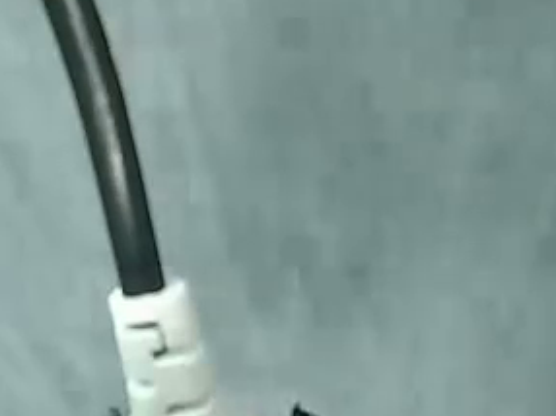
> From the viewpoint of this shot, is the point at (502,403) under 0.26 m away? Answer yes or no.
yes
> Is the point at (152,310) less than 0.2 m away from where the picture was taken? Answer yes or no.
yes
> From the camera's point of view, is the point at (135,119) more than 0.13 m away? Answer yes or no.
yes
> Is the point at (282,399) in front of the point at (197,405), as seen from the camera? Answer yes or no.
no
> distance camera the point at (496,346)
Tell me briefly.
Somewhere near 0.184 m.
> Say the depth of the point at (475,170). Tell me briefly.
Estimated at 0.179 m.
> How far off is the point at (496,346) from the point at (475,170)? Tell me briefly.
They're about 0.037 m apart.
